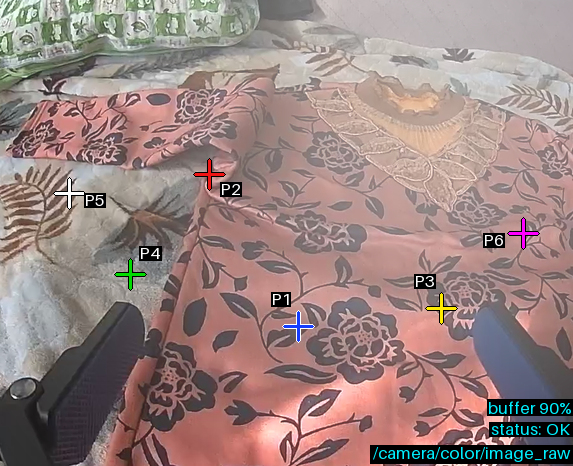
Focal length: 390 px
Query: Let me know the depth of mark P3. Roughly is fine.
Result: 294 millimeters
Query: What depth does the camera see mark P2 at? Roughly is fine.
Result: 396 millimeters
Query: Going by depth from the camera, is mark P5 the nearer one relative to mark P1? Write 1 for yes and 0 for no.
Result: 0
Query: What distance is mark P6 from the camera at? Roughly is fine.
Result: 342 millimeters
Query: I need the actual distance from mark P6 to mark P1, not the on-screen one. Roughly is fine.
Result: 246 millimeters
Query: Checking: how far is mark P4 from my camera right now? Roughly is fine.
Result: 321 millimeters
